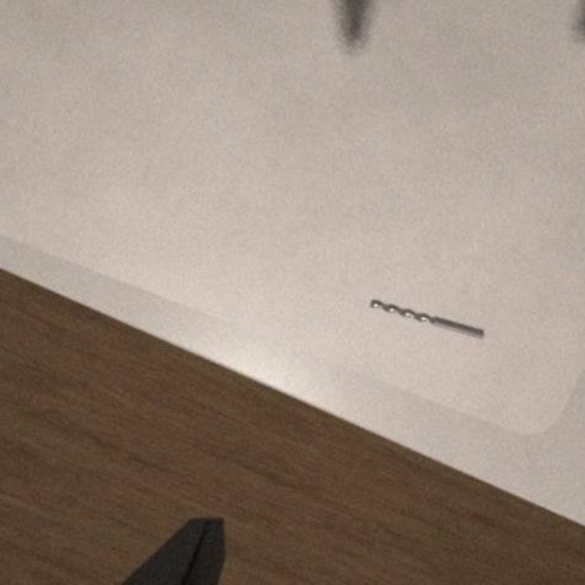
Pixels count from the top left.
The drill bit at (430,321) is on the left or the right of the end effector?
right
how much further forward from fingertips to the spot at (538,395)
195 millimetres
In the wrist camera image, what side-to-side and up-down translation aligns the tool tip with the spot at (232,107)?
left by 61 millimetres, up by 97 millimetres
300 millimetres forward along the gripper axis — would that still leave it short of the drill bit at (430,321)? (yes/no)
no
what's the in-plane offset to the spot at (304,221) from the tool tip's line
left by 29 millimetres, up by 47 millimetres
